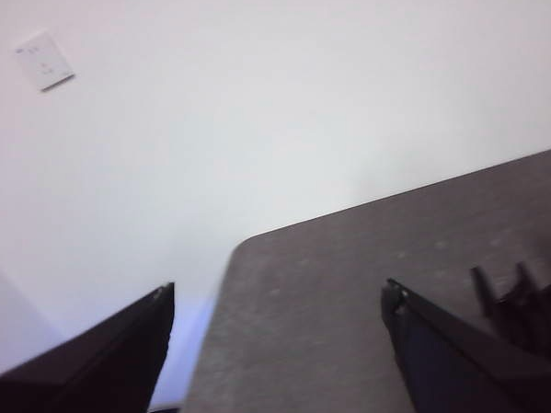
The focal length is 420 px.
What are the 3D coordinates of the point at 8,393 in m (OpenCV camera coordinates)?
(-0.040, 0.028, 0.062)

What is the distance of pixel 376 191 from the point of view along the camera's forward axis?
896 millimetres

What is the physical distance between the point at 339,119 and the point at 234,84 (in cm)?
22.0

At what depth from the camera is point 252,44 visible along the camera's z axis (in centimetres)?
78.5

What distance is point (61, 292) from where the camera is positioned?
45.08 inches

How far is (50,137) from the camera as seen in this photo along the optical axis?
3.003 ft

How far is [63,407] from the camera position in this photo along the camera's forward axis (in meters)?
0.075

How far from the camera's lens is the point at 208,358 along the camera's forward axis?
0.709 metres

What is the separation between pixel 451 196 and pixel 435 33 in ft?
0.979

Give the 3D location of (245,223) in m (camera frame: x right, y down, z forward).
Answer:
(-0.071, 0.039, 0.975)

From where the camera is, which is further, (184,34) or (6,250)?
(6,250)

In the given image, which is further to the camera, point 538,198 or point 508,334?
point 538,198

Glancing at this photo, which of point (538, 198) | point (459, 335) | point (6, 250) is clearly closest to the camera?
point (459, 335)

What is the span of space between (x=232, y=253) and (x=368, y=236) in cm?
36.5

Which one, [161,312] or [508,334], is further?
[508,334]

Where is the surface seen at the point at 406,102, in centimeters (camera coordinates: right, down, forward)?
(24.9, -19.9, 80.0)

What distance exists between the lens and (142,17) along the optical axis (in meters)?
0.782

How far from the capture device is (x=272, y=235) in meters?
0.961

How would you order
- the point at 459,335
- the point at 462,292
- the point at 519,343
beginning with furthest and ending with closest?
the point at 462,292, the point at 519,343, the point at 459,335

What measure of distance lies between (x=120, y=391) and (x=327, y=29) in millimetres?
764

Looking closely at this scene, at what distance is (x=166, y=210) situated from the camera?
98.0 cm

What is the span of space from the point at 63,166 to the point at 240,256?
44.4 centimetres

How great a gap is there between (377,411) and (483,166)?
55.5cm
